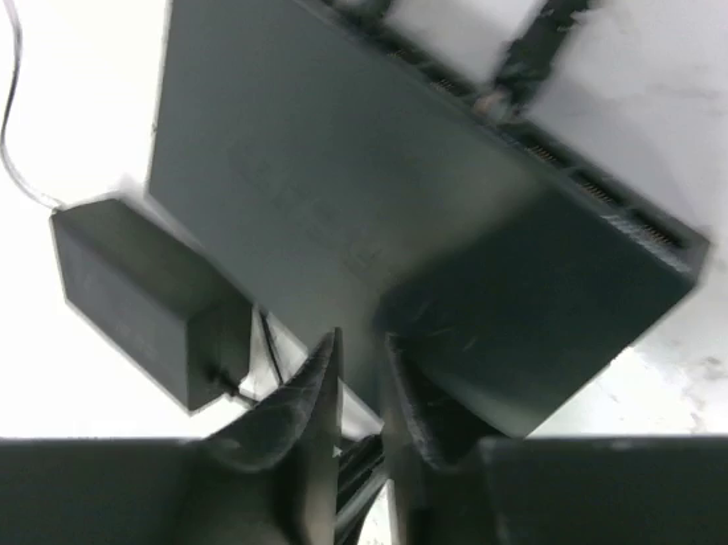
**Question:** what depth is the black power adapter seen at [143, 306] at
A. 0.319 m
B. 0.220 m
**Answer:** B

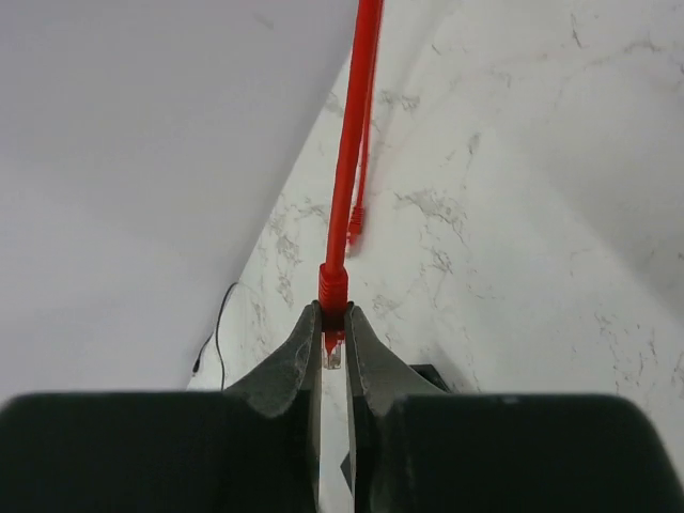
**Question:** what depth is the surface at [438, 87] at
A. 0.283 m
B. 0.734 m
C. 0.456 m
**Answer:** A

